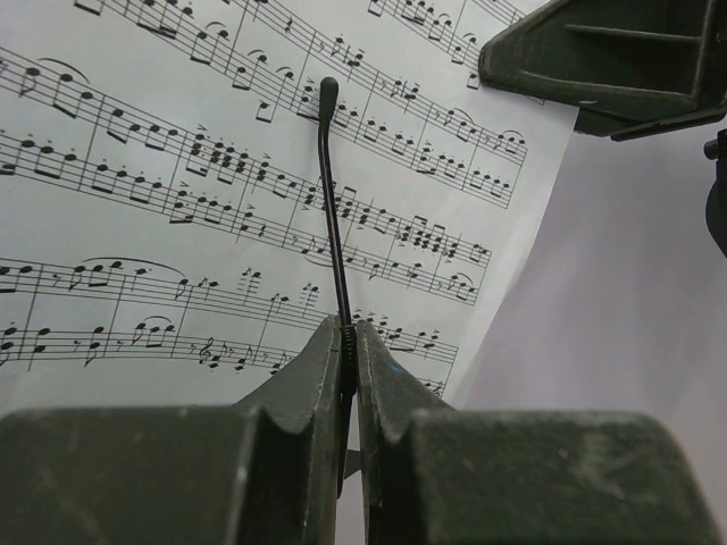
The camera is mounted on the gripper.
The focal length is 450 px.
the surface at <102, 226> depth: 14.1 centimeters
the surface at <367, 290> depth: 19.7 centimeters
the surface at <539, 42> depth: 15.1 centimeters
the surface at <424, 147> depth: 18.7 centimeters
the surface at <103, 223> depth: 14.1 centimeters
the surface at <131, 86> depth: 13.4 centimeters
